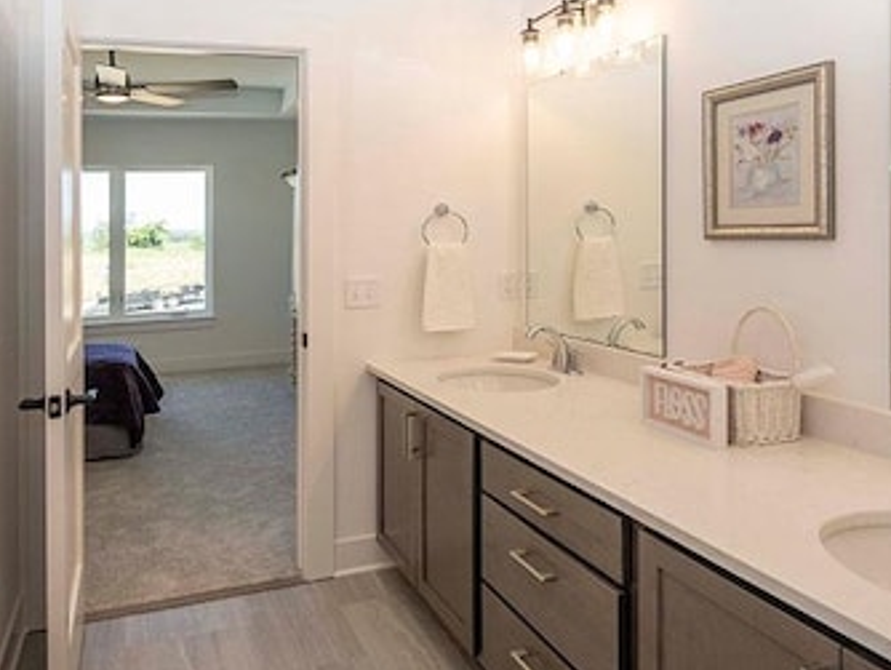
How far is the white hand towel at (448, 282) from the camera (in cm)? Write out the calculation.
Edges: (448, 242), (448, 333)
Physical size ≈ 35.4 cm
Size in pixels = 333 - 242 = 91 px
Focal length ≈ 850 px
Distance from the camera = focal length · physical size / size in pixels = 850 · 35.4 / 91 = 330.7 cm
